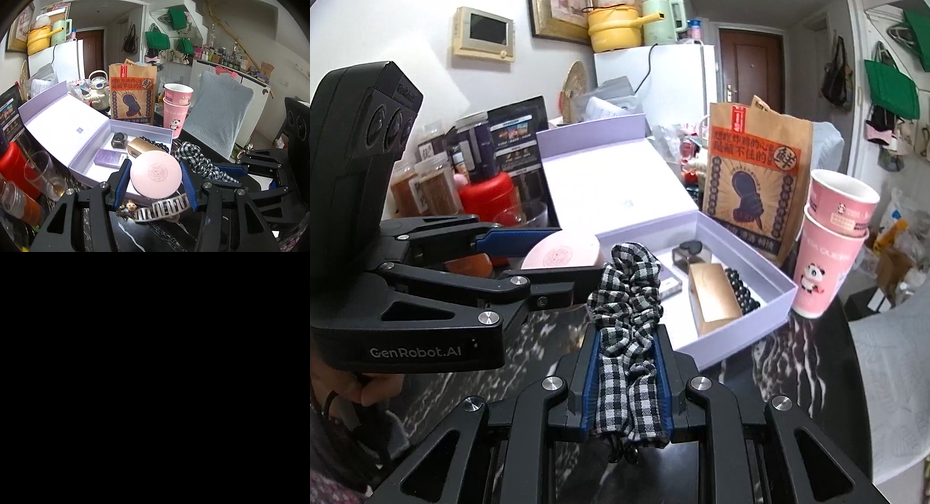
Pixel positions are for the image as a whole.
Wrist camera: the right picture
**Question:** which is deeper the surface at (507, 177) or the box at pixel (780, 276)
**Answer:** The surface at (507, 177)

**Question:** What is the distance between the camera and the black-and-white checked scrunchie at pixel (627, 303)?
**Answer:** About 11.7cm

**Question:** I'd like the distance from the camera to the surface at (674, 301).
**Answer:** About 33.8cm

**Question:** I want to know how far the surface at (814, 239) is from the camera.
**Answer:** About 23.5cm

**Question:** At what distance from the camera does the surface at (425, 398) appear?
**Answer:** About 23.5cm

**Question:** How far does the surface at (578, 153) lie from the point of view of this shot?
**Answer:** About 49.5cm

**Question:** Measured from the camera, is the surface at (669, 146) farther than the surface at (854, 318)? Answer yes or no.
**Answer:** Yes

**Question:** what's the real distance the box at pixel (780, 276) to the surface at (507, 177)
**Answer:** About 43.4cm

